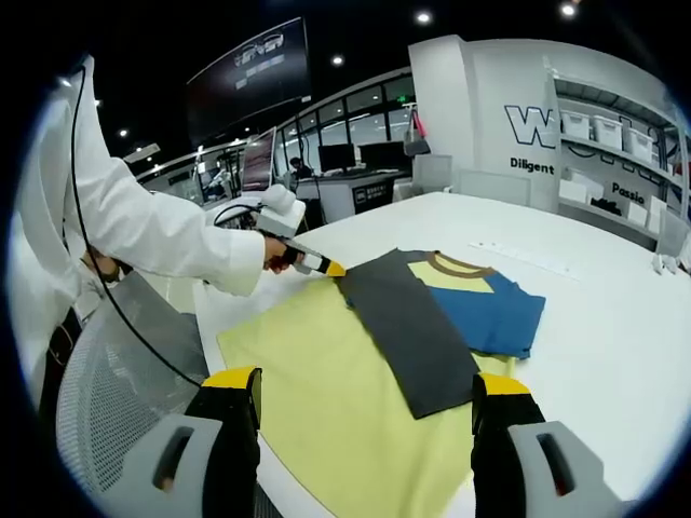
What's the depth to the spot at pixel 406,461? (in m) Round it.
0.14

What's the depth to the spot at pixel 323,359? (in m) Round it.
0.26

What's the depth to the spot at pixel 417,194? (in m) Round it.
2.32

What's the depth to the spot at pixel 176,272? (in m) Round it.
0.24

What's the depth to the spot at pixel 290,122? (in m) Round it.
4.80

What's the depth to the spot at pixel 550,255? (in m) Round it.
0.40

